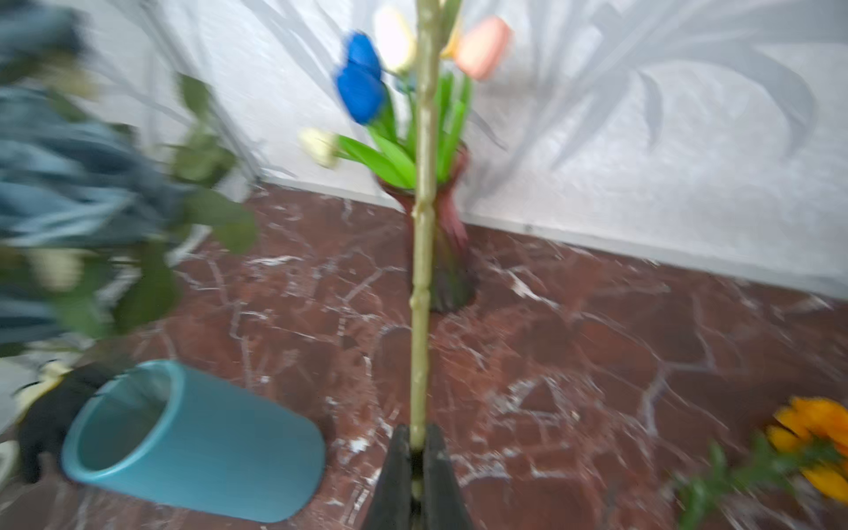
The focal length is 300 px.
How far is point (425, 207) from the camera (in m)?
0.073
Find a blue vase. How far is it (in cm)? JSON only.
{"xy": [192, 436], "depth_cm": 19.9}
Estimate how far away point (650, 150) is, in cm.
37.8
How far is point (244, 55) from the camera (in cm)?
54.9
